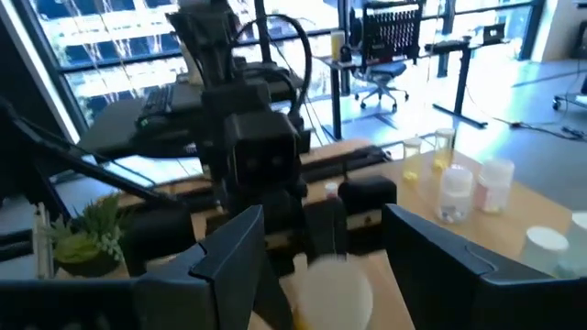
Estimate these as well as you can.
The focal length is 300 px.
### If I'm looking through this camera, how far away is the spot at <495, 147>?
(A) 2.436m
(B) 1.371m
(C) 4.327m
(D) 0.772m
A

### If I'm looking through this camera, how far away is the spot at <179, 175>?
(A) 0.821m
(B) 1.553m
A

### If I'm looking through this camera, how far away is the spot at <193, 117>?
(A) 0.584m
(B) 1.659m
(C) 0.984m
C

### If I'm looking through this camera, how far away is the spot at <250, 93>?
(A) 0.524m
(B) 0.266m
B

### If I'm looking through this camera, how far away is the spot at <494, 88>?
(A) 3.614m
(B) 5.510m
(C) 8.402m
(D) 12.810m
A

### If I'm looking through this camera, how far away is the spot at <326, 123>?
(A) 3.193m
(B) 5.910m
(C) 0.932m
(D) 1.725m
A

